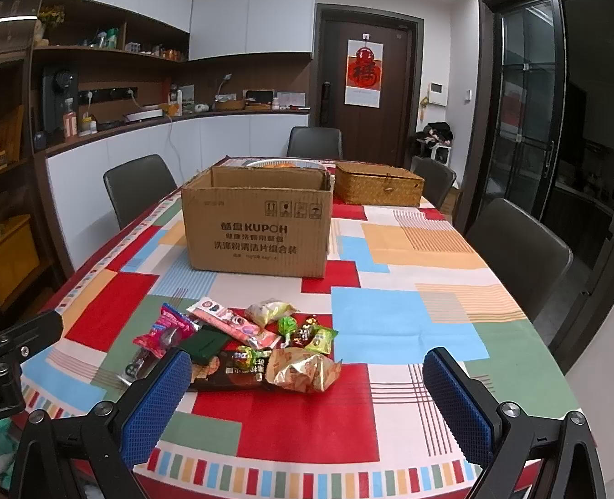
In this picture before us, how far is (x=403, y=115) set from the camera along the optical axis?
237.4cm

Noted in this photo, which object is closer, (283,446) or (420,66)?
(283,446)

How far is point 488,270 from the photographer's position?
1.653 ft

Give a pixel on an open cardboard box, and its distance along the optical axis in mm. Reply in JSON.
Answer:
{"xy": [258, 225], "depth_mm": 412}

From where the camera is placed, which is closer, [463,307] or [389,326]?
[389,326]

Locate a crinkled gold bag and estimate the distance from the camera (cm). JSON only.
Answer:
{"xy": [304, 373], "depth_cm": 25.5}

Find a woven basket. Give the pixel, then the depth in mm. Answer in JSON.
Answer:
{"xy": [379, 184], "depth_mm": 772}

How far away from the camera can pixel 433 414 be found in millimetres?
240

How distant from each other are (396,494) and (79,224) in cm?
131.0

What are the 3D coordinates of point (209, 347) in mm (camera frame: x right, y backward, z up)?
(-110, -290, -109)

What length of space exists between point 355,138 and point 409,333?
8.231 feet

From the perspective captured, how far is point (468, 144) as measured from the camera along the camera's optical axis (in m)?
1.807

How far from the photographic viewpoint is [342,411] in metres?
0.250

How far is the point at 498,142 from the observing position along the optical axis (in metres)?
1.548

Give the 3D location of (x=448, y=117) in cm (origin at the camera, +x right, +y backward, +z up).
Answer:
(127.3, -210.9, 120.7)

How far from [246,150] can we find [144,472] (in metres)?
2.266

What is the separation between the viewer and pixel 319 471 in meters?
0.191

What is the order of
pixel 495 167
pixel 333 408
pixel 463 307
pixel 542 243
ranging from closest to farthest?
1. pixel 333 408
2. pixel 463 307
3. pixel 542 243
4. pixel 495 167

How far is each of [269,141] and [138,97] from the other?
3.782 ft

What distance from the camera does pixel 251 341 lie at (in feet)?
1.053
